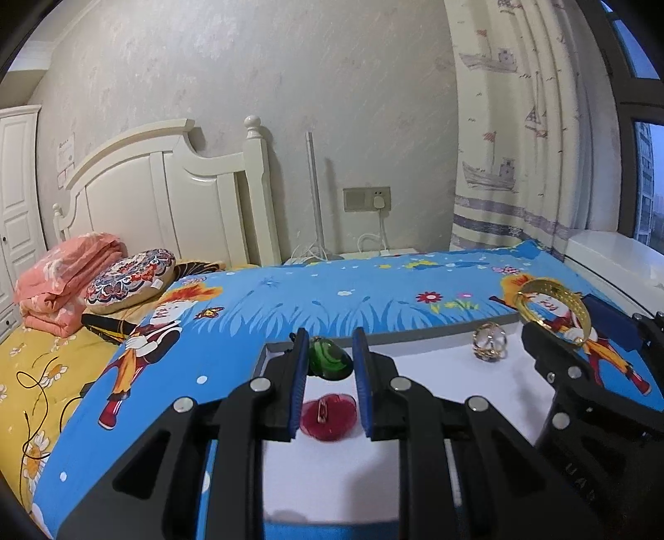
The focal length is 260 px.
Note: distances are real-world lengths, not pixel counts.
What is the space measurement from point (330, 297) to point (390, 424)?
0.32 m

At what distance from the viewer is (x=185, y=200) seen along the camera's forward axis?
2.864 ft

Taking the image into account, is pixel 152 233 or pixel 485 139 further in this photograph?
pixel 152 233

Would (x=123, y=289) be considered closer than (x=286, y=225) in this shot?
Yes

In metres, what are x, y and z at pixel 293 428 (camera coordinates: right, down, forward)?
(-0.011, 0.043, 0.061)

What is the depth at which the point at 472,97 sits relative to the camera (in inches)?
20.83

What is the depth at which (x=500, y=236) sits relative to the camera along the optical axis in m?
0.60

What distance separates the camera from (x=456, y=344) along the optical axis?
0.24m

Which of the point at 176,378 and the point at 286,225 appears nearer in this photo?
the point at 176,378

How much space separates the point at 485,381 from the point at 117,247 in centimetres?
138.8

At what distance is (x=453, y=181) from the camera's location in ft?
2.86

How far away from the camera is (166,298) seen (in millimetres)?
407

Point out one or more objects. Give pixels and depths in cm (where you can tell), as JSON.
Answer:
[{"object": "green glassy pendant", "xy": [330, 359], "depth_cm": 11.5}, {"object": "folded pink quilt", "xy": [71, 283]}, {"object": "patterned cushion", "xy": [131, 276], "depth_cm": 59.3}, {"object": "white headboard", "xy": [166, 183], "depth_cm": 84.2}]

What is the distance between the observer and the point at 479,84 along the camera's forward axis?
1.610 feet

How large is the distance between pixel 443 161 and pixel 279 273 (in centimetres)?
77.4

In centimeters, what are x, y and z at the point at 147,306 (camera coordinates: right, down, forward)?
(-52.4, 9.4, 58.8)

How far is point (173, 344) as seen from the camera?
29.1 centimetres

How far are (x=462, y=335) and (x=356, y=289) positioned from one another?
19.0cm
